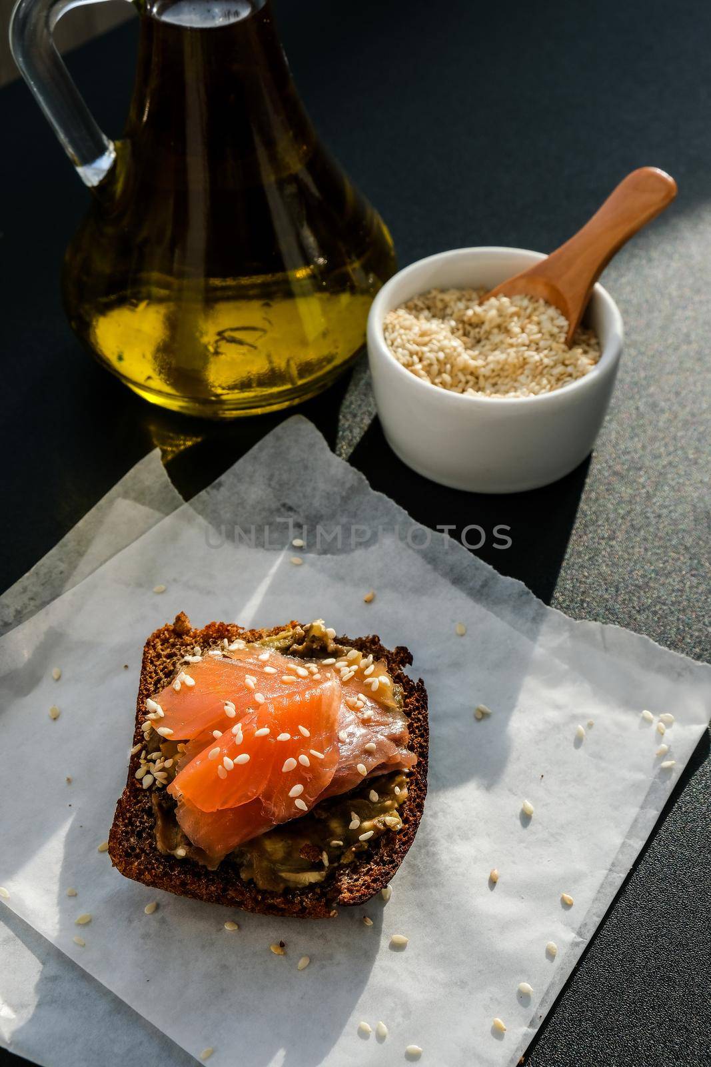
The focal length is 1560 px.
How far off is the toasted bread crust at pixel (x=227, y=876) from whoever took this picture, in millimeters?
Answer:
452 mm from the camera.
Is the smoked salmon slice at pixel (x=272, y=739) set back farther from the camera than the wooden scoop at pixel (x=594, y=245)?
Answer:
Nope.
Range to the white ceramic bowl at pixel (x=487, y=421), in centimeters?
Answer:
52.0 cm or so.
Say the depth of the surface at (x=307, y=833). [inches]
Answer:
17.9 in.
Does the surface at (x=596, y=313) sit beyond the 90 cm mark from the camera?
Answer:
Nope.
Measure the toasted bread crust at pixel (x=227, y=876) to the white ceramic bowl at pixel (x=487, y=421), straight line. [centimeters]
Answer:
17.3 cm
